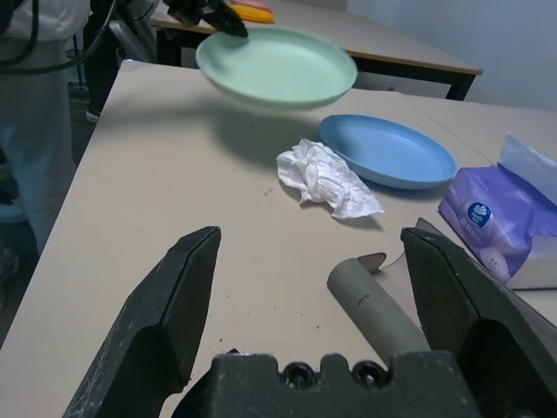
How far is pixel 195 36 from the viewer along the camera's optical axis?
970 millimetres

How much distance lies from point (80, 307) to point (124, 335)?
6.47 inches

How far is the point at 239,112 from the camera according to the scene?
1.666 feet

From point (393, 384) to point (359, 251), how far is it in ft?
0.85

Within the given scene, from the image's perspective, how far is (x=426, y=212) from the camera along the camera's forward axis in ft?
1.26

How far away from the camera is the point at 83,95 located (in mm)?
2182

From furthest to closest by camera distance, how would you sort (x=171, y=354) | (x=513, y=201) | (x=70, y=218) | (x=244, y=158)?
(x=244, y=158) > (x=513, y=201) > (x=70, y=218) > (x=171, y=354)

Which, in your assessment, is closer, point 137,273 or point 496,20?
point 137,273

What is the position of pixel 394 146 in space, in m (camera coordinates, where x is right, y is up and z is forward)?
(0.177, 0.089, 0.503)

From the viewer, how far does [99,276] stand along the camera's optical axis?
22.8 centimetres

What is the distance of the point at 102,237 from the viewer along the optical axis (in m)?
0.26

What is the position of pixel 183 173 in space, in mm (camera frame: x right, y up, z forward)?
(-92, 34, 347)

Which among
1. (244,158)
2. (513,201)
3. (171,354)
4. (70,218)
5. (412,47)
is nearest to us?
(171,354)

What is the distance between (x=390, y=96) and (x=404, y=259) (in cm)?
56.8

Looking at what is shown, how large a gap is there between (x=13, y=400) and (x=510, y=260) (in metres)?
0.36

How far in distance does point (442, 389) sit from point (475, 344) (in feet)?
0.10

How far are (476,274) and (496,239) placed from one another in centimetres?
26.4

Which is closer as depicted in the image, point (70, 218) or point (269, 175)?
point (70, 218)

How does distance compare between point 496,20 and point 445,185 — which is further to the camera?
point 496,20

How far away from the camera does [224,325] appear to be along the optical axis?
22.0 centimetres

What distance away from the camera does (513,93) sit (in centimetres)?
153.7

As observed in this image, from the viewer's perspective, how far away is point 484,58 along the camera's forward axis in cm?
162.9

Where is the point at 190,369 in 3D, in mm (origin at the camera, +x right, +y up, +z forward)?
(-22, -43, 90)
